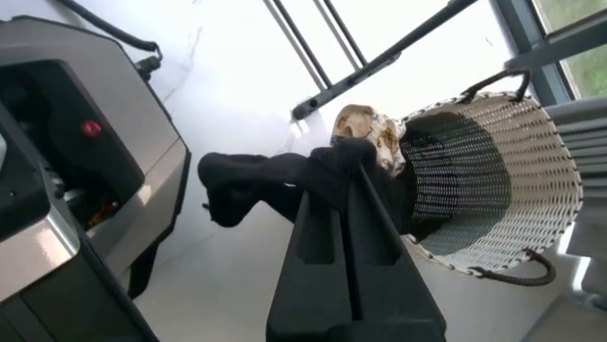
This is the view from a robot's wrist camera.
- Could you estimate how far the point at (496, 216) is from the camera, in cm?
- about 80.0 centimeters
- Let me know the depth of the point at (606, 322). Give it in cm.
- about 108.2 centimeters
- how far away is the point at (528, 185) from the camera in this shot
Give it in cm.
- about 77.2 centimeters
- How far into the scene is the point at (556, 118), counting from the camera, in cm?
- about 105.0 centimeters
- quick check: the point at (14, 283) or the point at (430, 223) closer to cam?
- the point at (14, 283)
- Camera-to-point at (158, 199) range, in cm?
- about 62.0 centimeters
